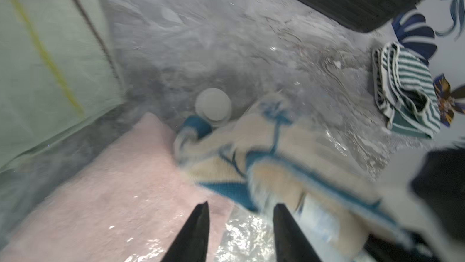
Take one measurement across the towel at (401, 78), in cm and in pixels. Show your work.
Actual size ~ 21.7 cm
Endpoints: (395, 42), (412, 135)
Size in pixels = sqrt((412 - 395)**2 + (135 - 42)**2) = 95 px
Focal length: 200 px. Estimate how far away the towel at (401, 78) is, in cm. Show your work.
Depth = focal length * actual size / size in pixels = 200 * 21.7 / 95 = 45.7 cm
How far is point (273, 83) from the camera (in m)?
0.35
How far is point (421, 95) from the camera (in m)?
0.45
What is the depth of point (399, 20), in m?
0.63
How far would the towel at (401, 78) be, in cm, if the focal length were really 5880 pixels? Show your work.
Depth = focal length * actual size / size in pixels = 5880 * 21.7 / 95 = 1343.1 cm
